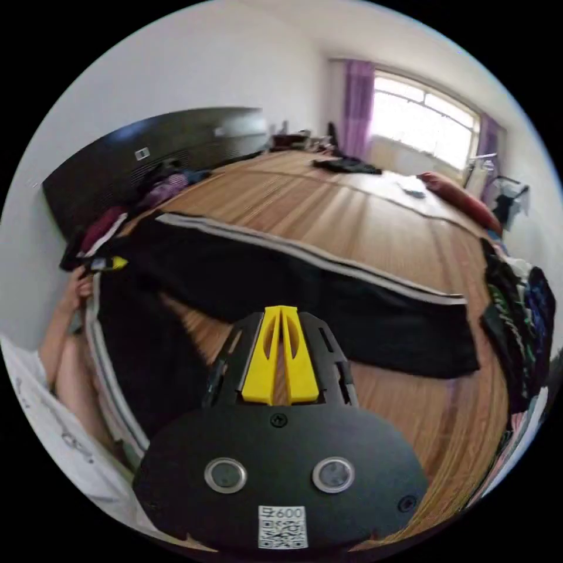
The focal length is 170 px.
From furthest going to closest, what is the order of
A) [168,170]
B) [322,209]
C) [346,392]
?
[168,170] → [322,209] → [346,392]

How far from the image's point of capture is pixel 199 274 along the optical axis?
0.338 meters

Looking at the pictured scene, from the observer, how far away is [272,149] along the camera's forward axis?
1694 millimetres

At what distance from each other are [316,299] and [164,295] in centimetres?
32.4

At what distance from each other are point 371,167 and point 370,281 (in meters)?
1.362

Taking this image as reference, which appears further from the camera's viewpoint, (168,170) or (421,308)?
(168,170)

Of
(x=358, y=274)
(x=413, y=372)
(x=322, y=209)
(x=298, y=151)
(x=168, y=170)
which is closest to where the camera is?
(x=413, y=372)

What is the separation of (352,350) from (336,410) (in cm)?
21.2

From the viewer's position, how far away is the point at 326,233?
1.399 feet

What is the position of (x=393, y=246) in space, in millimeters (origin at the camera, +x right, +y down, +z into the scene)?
(330, -118, 399)

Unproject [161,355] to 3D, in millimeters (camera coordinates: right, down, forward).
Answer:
(-216, 124, 248)

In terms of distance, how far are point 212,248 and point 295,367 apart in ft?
1.263

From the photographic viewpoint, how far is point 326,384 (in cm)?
6.1

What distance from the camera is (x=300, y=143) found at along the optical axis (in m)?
1.578

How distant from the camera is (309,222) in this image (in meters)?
0.457

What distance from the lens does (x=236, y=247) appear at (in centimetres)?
38.2

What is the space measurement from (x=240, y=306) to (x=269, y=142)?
2.352m

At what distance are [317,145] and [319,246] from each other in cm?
223.8

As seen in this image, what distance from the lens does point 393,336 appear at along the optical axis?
0.773ft

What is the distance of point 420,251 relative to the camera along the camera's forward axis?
38.9cm

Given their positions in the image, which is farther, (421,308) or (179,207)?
(179,207)

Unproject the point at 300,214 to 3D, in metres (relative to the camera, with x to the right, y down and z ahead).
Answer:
(0.071, -0.231, 0.488)
